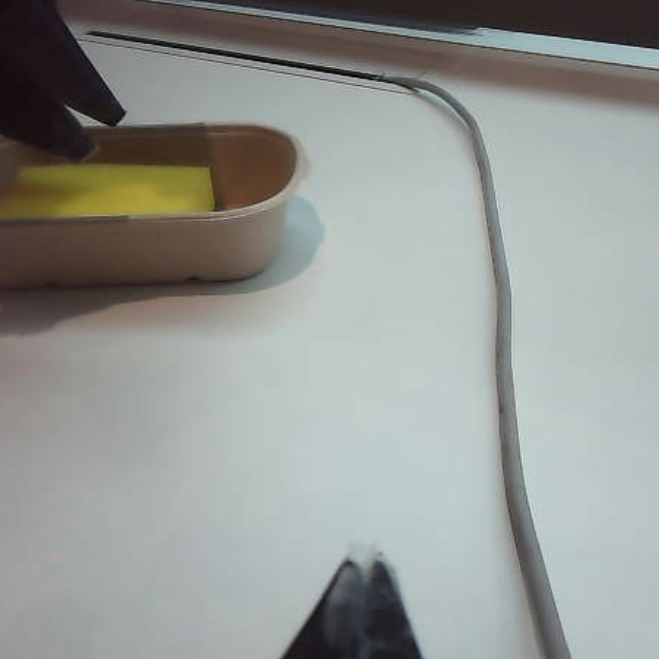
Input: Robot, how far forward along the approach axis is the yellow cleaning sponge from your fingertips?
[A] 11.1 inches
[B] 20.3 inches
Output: A
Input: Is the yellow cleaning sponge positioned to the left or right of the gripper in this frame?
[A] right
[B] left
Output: B
